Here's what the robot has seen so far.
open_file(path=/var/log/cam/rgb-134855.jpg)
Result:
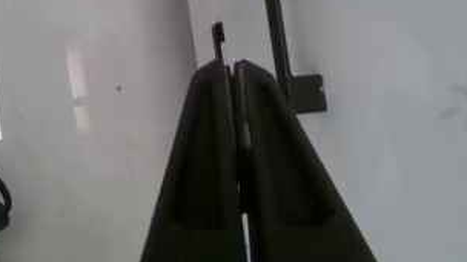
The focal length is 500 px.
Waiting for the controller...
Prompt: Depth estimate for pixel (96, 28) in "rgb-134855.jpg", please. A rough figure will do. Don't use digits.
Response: sixty-one centimetres

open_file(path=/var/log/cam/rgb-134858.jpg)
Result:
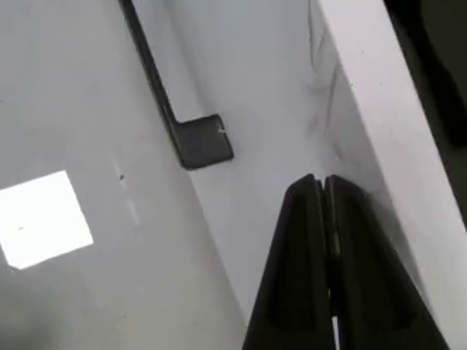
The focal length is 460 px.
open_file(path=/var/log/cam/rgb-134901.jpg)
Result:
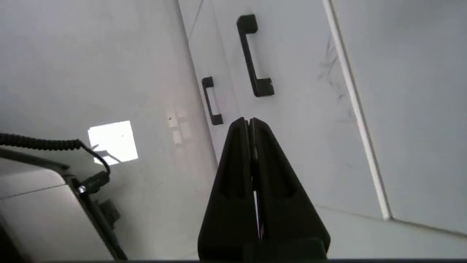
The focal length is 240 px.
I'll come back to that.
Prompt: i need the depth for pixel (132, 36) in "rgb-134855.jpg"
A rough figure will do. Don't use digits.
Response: sixty-two centimetres

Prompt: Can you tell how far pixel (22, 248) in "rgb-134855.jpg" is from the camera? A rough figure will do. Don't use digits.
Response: fifty-nine centimetres

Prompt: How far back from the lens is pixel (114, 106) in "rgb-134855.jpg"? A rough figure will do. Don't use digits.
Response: sixty-one centimetres

